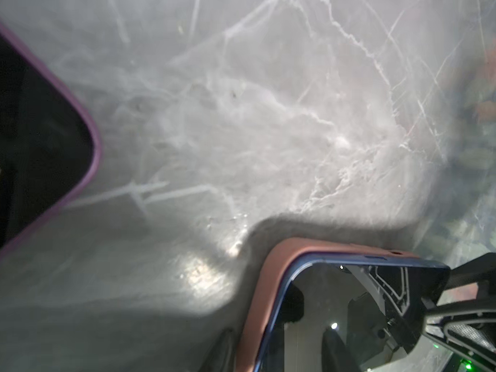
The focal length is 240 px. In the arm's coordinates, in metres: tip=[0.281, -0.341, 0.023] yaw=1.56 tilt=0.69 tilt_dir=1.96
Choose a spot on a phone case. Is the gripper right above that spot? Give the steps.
Phone case: pixel (257, 303)
Spot straight below the gripper: (278, 342)
Offset right in the image ≈ -0.005 m
Offset up in the image ≈ 0.016 m
Image right, in the arm's axes = (cos(yaw), sin(yaw)) = (cos(1.56), sin(1.56)) = (0.011, 1.000)
Image up, in the arm's axes = (-sin(yaw), cos(yaw)) = (-1.000, 0.011)
Move = offset right × image right + offset up × image up = -0.005 × (0.011, 1.000) + 0.016 × (-1.000, 0.011) = (-0.016, -0.005) m
New position = tip + move = (0.281, -0.341) + (-0.016, -0.005) = (0.265, -0.346) m
Length of the move = √((-0.016)² + (-0.005)²) = 0.017 m
Lined up (within 0.02 m)? 0.017 < 0.02, so yes
